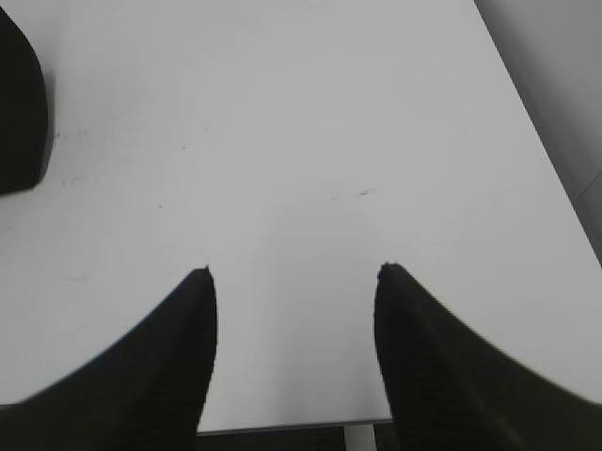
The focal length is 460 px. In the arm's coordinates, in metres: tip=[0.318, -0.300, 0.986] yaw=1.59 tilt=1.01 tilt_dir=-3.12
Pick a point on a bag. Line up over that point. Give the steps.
Bag: pixel (19, 113)
Where the gripper would land: (294, 430)
Gap right in the picture ~ -0.217 m
Gap up in the picture ~ 0.226 m
Picture right, in the arm's axes = (cos(yaw), sin(yaw)) = (cos(1.59), sin(1.59)) = (-0.019, 1.000)
Picture up, in the arm's axes = (-sin(yaw), cos(yaw)) = (-1.000, -0.019)
Move = gap right * picture right + gap up * picture up = -0.217 * (-0.019, 1.000) + 0.226 * (-1.000, -0.019) = (-0.222, -0.221) m
Target = tip + move = (0.318, -0.300) + (-0.222, -0.221) = (0.096, -0.521) m
Distance to move = sqrt((-0.222)**2 + (-0.221)**2) = 0.313 m
Lined up before moving (within 0.02 m)? 0.313 >= 0.02, so no
